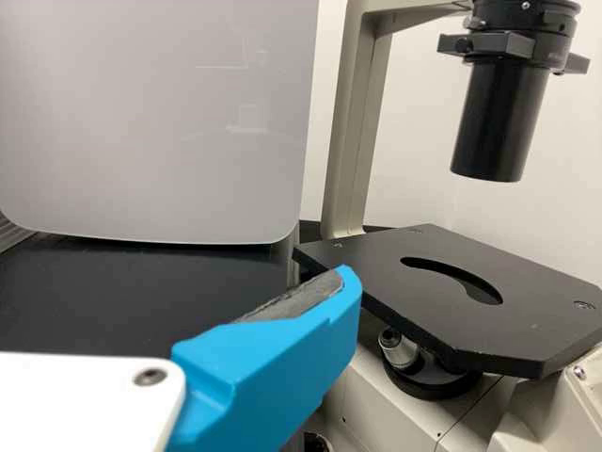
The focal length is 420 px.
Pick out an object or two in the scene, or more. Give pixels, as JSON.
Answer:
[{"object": "objective", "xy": [400, 349]}]

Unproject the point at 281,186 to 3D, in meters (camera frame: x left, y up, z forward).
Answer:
(0.016, 0.033, 0.360)

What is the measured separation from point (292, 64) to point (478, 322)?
223mm

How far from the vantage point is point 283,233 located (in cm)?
38.0

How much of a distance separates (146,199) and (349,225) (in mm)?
187

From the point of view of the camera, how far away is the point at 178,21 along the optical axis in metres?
0.31

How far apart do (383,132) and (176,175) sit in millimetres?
560

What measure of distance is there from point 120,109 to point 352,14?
19.8 centimetres

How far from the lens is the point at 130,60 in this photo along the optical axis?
0.33 meters

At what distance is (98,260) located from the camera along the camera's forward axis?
0.36 meters

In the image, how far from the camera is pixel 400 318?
0.748 feet

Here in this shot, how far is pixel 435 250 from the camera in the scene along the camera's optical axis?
1.109 feet

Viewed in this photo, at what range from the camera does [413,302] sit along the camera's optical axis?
0.799 ft

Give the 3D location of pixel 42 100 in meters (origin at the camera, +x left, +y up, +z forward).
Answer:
(0.203, 0.098, 0.335)

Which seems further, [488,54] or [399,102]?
[399,102]

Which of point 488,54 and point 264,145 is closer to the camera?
point 488,54

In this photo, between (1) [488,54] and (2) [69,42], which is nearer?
(1) [488,54]

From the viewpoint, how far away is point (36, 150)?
0.35 m
